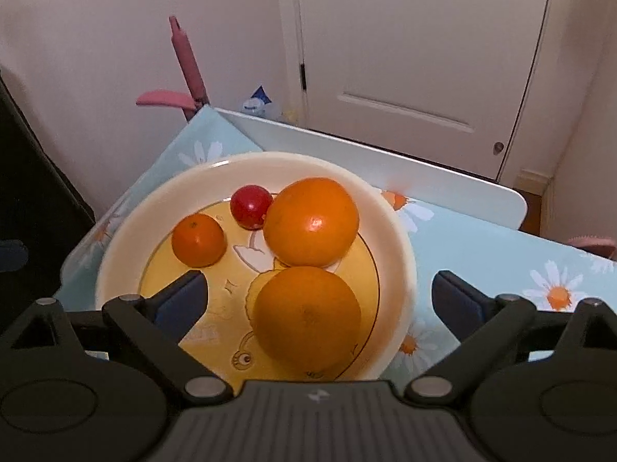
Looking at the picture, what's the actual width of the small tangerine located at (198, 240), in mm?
37 mm
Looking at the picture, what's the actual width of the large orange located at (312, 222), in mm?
58 mm
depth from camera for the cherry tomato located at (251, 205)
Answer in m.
0.265 m
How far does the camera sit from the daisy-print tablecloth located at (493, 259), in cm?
25.3 cm
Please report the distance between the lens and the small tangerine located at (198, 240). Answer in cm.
24.2 cm
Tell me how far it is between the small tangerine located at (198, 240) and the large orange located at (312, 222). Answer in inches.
3.1 in
